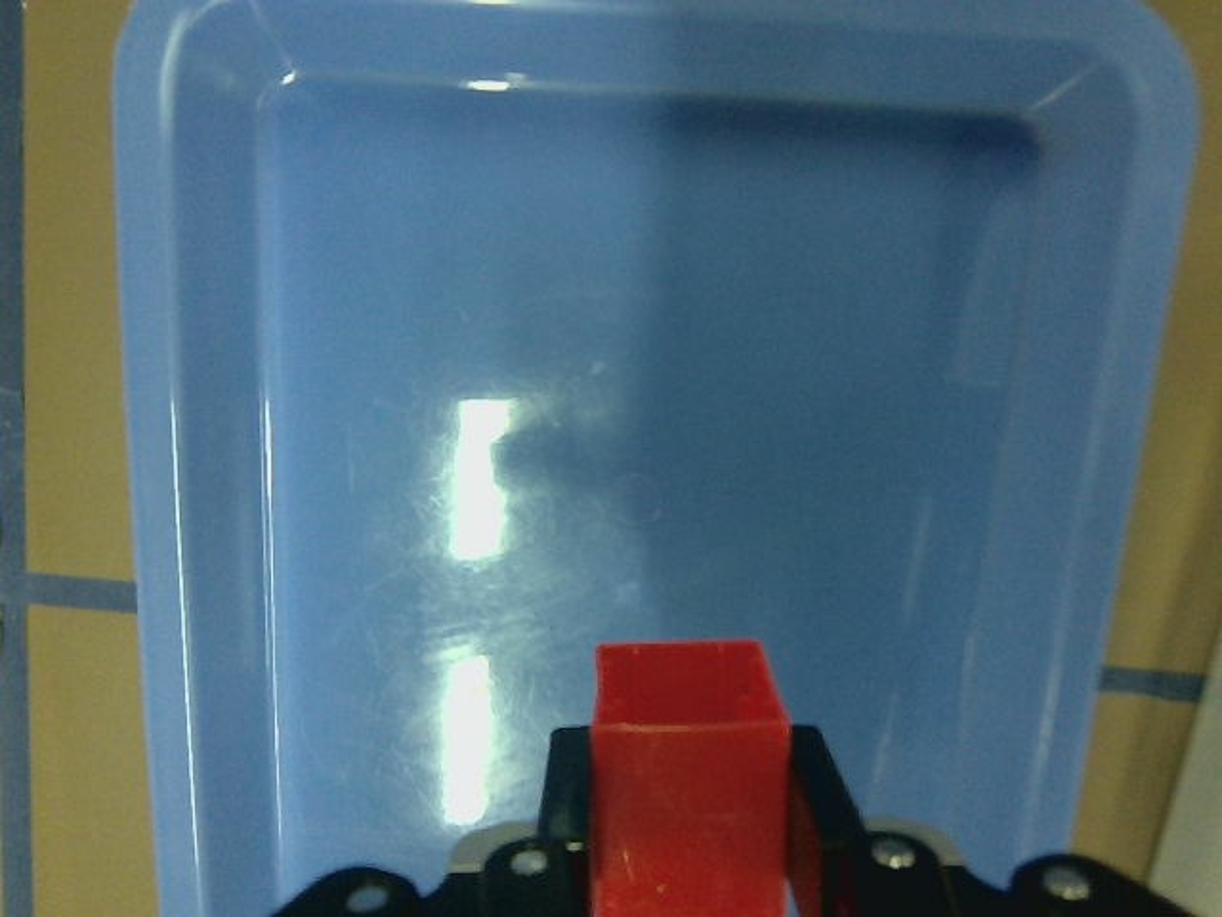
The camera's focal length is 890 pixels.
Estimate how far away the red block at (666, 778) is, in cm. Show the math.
Actual span ≈ 2.9 cm
Opposite edges: (592, 778), (787, 778)
Span in the image = 787 - 592 = 195 px
Distance from the camera = focal length · actual span / span in the image = 890 · 2.9 / 195 = 13.2 cm
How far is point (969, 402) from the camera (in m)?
0.256
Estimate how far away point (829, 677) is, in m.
0.275
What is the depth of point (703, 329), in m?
0.252
